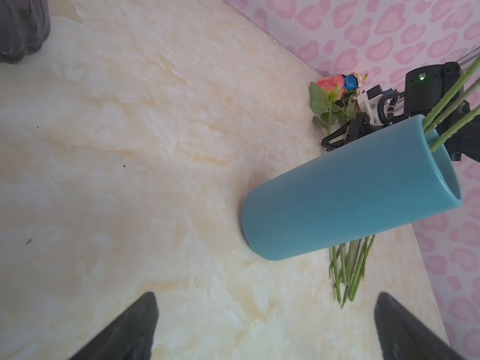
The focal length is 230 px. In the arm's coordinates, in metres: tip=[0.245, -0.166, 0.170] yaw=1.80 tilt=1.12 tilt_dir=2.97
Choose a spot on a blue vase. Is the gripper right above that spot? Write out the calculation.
Blue vase: at (378, 184)
Spot straight below the gripper: (147, 312)
Error right in the image ≈ 0.100 m
Error up in the image ≈ 0.078 m
Image right, in the arm's axes = (cos(yaw), sin(yaw)) = (cos(1.80), sin(1.80)) = (-0.227, 0.974)
Image up, in the arm's axes = (-sin(yaw), cos(yaw)) = (-0.974, -0.227)
Move = error right × image right + error up × image up = 0.100 × (-0.227, 0.974) + 0.078 × (-0.974, -0.227) = (-0.099, 0.080) m
Goal = tip + move = (0.245, -0.166) + (-0.099, 0.080) = (0.146, -0.086) m
Distance to move = √((-0.099)² + 0.080²) = 0.127 m
Lined up (within 0.02 m)? 0.127 ≥ 0.02, so no
